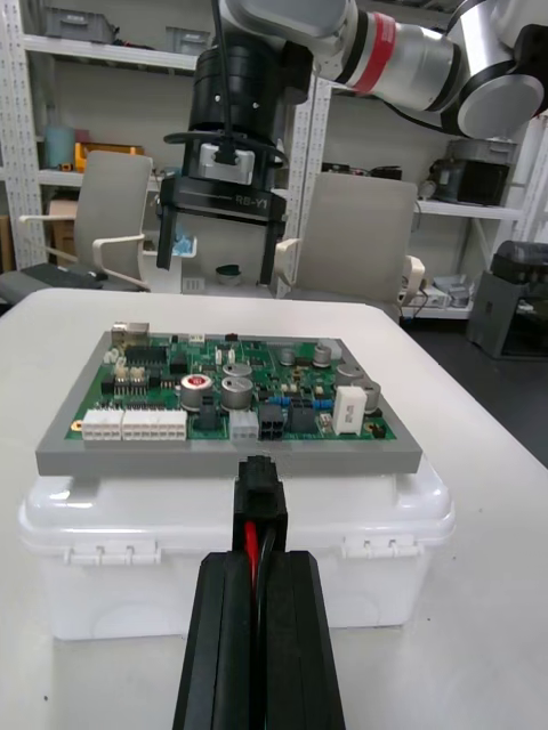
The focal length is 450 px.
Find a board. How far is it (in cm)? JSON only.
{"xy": [227, 392], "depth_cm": 25.3}
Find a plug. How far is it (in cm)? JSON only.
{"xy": [262, 503], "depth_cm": 11.9}
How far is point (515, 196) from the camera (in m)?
2.919
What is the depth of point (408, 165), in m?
3.097
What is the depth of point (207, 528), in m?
0.243
